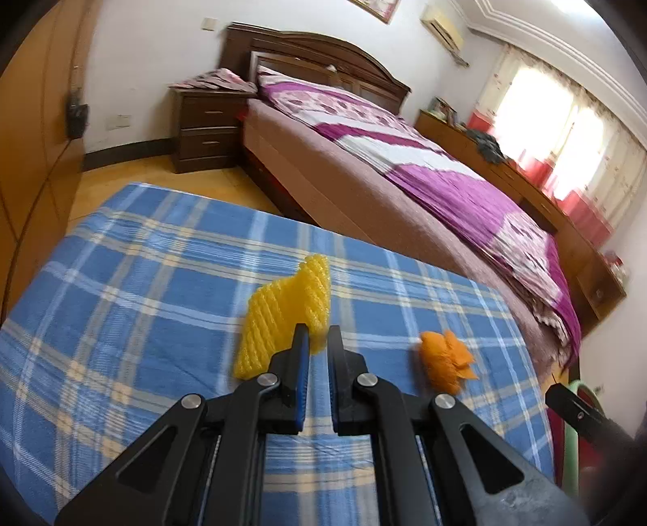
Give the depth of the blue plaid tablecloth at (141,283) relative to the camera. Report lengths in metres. 0.152 metres
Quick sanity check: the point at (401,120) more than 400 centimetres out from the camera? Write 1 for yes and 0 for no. 0
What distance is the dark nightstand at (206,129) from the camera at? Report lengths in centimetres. 117.1 centimetres
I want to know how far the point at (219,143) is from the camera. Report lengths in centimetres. 128.5 centimetres
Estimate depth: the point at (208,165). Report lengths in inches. 52.6 inches
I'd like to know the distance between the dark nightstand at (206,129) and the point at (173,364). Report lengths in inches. 57.3 inches
